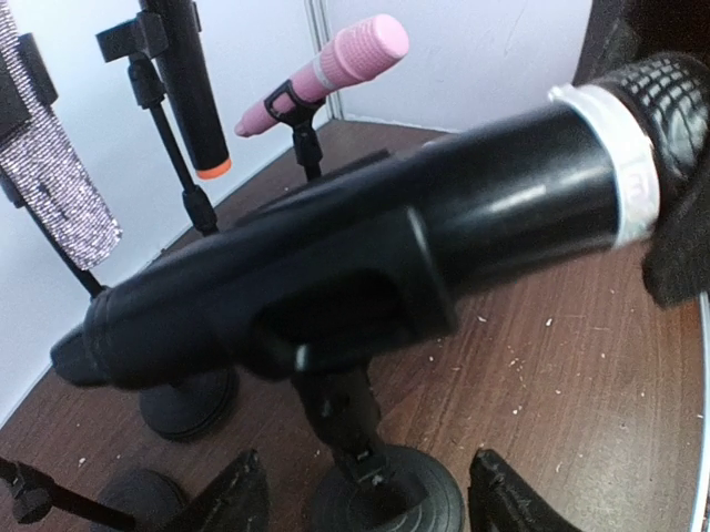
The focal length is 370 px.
Horizontal side of the black stand at (413,501) where the fingertips appear: left
Pushing the black stand at (413,501) to the black microphone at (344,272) moves it, in depth from the camera, closer
